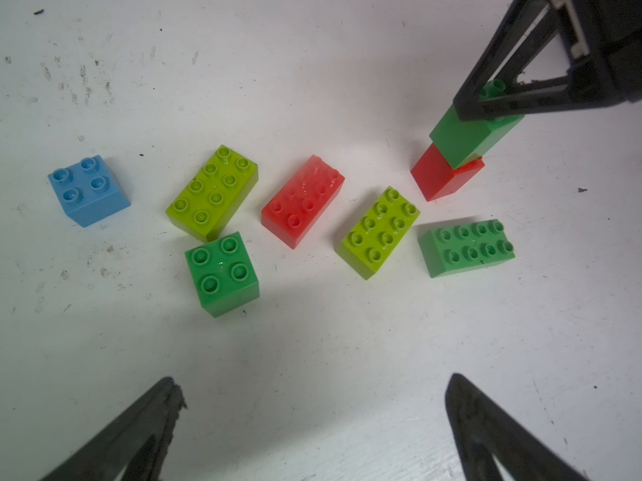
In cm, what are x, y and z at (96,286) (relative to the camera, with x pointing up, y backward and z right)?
(-2.7, -16.7, -14.2)

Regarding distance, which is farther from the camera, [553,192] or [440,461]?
[553,192]

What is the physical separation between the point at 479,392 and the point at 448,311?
0.132 meters

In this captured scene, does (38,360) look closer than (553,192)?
Yes

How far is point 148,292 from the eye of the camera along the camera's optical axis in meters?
0.172

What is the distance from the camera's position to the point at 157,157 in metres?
0.207

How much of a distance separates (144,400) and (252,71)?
0.265m

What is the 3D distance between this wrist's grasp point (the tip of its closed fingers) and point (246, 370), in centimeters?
8.8

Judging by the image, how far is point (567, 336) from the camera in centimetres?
21.8

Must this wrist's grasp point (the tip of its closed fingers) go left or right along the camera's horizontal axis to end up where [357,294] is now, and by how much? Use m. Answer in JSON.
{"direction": "right", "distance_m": 0.029}

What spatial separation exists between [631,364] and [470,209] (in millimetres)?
163

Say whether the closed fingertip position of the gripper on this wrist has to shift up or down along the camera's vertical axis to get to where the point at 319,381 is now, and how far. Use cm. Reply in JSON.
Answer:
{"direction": "down", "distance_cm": 3.5}

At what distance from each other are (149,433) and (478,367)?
20.2 centimetres

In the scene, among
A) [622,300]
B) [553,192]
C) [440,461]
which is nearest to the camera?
[440,461]

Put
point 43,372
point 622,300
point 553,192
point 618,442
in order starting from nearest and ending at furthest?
point 43,372, point 618,442, point 622,300, point 553,192

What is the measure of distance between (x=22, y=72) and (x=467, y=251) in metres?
0.376

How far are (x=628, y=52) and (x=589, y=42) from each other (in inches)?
0.57

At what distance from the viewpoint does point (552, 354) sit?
21.0 centimetres

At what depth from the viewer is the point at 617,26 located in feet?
0.313

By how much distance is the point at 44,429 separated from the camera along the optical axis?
13.9cm

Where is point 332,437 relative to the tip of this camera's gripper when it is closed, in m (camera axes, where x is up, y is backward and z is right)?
(-0.061, -0.067, 0.009)

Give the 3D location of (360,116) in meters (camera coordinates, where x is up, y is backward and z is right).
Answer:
(0.113, -0.262, 0.038)

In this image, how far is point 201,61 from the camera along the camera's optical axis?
0.822 feet

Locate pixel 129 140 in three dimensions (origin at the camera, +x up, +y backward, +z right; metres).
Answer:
(0.074, -0.208, -0.151)

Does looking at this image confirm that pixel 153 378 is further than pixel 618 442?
No

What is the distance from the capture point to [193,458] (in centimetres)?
14.7

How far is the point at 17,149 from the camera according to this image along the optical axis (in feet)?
0.619
